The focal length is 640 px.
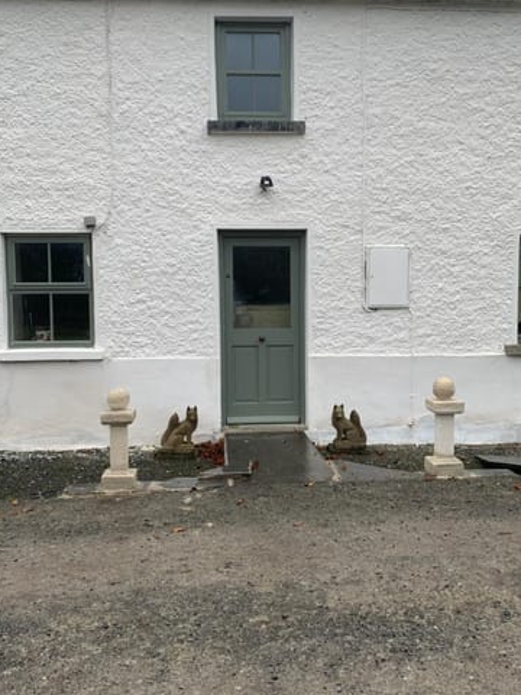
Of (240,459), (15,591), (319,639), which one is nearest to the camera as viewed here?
(319,639)

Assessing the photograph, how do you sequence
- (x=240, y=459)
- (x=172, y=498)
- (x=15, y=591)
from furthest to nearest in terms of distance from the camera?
(x=240, y=459) > (x=172, y=498) > (x=15, y=591)

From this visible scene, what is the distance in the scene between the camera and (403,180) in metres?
7.60

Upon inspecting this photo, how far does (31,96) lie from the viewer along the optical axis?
24.1 feet

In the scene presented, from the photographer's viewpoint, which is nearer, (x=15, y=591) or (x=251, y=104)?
(x=15, y=591)

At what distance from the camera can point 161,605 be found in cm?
375

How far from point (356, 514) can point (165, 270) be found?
3.76 m

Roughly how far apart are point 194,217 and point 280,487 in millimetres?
3354

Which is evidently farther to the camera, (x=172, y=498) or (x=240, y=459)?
(x=240, y=459)

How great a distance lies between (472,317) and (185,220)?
12.0 ft

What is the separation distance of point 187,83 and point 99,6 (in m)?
1.32

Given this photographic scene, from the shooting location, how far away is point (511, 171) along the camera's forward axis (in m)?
7.64

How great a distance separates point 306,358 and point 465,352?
77.0 inches

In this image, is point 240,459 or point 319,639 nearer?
point 319,639

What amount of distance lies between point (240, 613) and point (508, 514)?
266 centimetres

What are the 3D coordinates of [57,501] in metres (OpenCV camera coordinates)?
(-1.83, 1.39, 5.79)

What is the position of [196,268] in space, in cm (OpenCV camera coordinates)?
(-76, -94, 754)

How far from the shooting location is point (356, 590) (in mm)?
3900

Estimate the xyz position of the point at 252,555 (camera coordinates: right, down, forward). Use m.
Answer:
(-0.05, 1.44, 4.44)

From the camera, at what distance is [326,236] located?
7.59m

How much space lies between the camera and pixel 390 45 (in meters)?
7.47

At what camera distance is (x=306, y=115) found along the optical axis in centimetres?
748

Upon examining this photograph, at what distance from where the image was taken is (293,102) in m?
7.50
